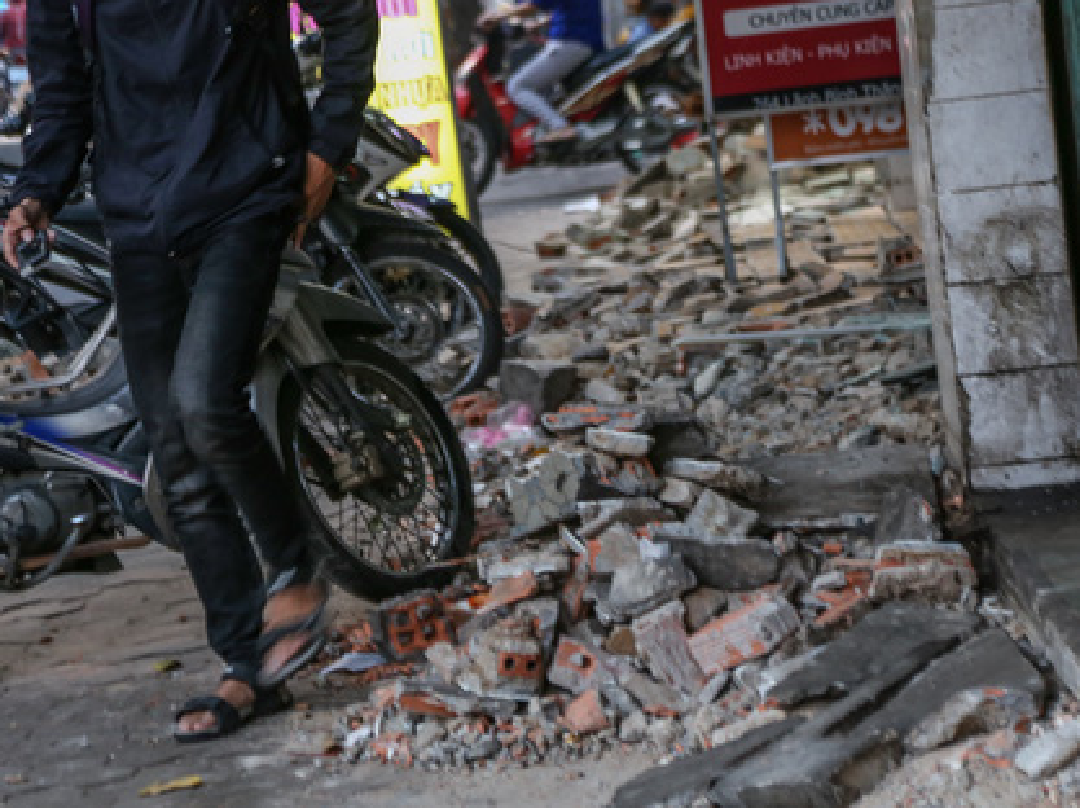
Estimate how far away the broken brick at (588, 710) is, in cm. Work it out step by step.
Endpoints: (562, 724), (605, 705)
Real size ≈ 10.1 cm
Size in the image = √((605 - 562)² + (724 - 705)²) = 47 px
Focal length ≈ 2090 px
Distance from the camera = focal length · real size / size in the image = 2090 · 10.1 / 47 = 449.1 cm
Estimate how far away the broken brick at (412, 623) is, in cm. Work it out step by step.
Endpoints: (373, 640), (448, 612)
Real size ≈ 19.1 cm
Size in the image = √((448 - 373)² + (640 - 612)²) = 80 px
Distance from the camera = focal length · real size / size in the image = 2090 · 19.1 / 80 = 499.0 cm
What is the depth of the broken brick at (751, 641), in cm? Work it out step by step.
Endpoints: (693, 660), (795, 608)
Real size ≈ 25.0 cm
Size in the image = √((795 - 693)² + (660 - 608)²) = 114 px
Distance from the camera = focal length · real size / size in the image = 2090 · 25.0 / 114 = 458.3 cm
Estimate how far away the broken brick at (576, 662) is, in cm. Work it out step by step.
Endpoints: (552, 656), (613, 679)
Real size ≈ 14.5 cm
Size in the image = √((613 - 552)² + (679 - 656)²) = 65 px
Distance from the camera = focal length · real size / size in the image = 2090 · 14.5 / 65 = 466.2 cm
